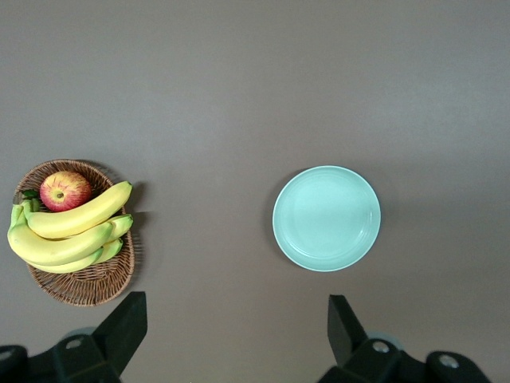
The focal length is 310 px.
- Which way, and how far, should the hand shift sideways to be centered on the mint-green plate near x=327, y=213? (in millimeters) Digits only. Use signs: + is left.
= -141
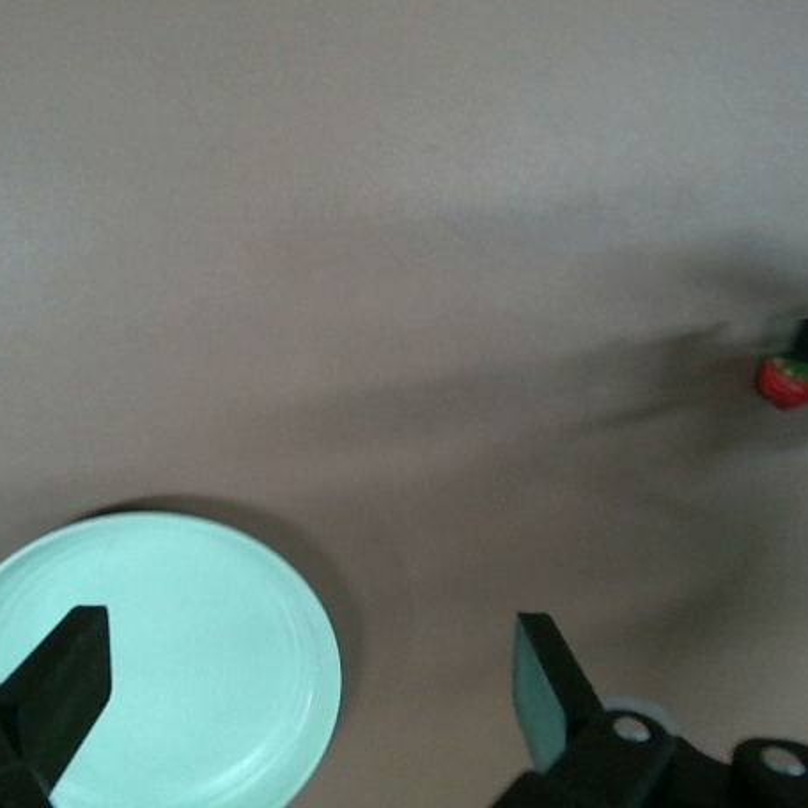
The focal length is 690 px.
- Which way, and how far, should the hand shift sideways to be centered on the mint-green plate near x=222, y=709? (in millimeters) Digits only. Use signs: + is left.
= 63
